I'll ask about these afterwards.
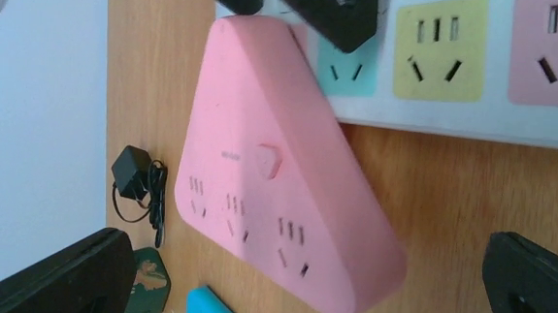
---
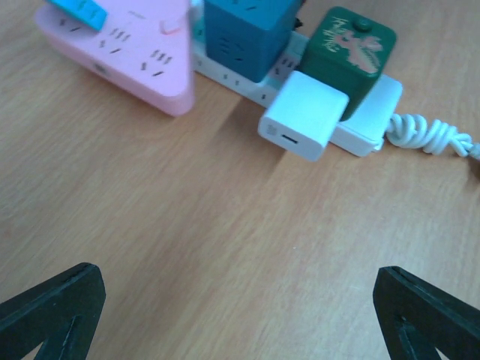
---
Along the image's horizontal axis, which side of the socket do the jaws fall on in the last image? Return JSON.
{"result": "right"}
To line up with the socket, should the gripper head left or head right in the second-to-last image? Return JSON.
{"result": "right"}
